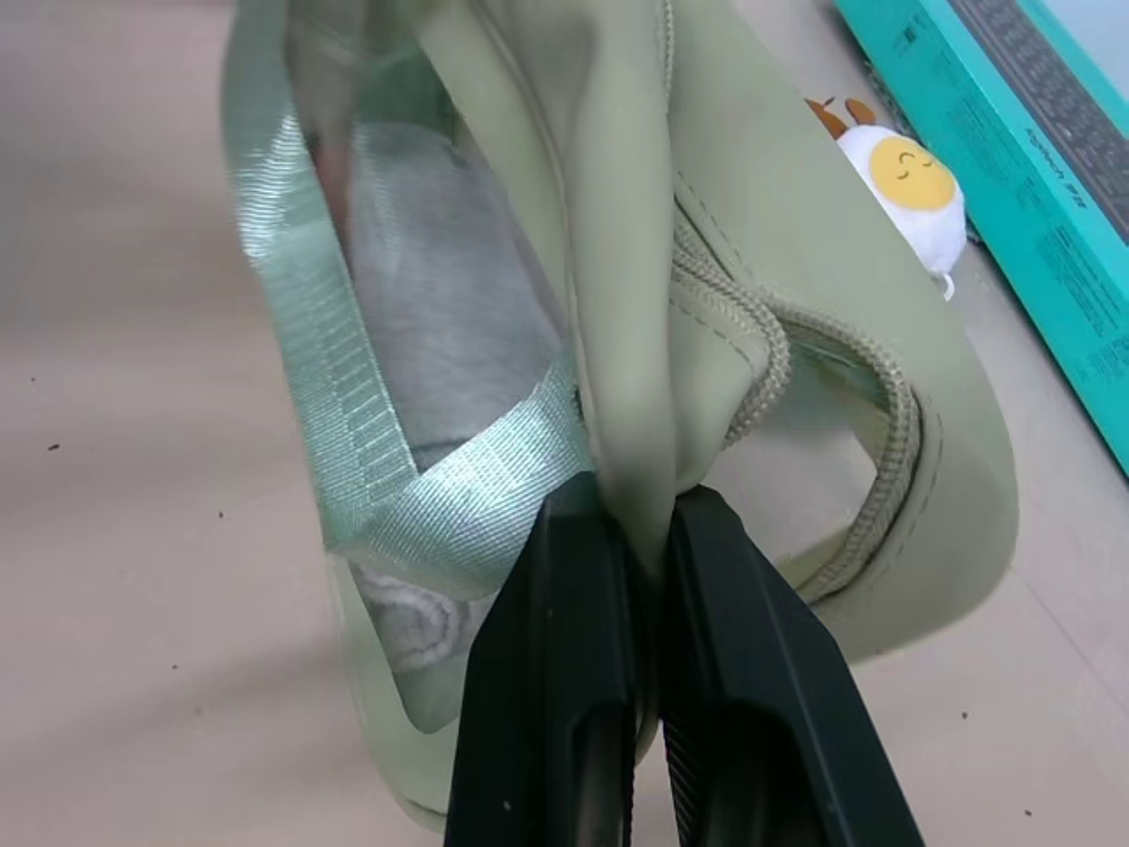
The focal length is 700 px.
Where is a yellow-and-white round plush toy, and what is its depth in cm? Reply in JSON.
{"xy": [911, 184], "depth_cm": 35.2}
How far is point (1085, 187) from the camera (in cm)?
38.8
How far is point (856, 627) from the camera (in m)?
0.095
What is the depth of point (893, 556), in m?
0.090
